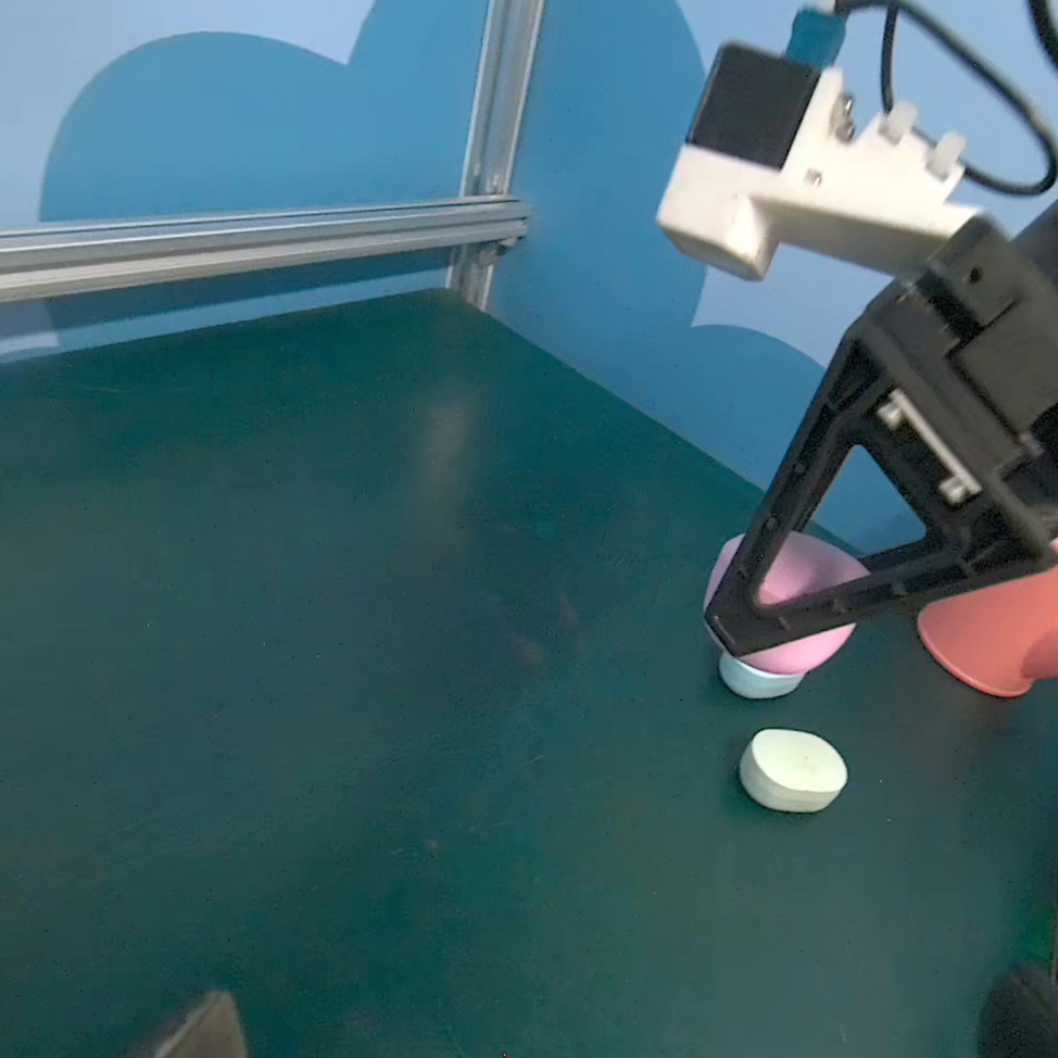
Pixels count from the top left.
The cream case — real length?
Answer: 0.062 m
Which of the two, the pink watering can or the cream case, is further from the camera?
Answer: The pink watering can
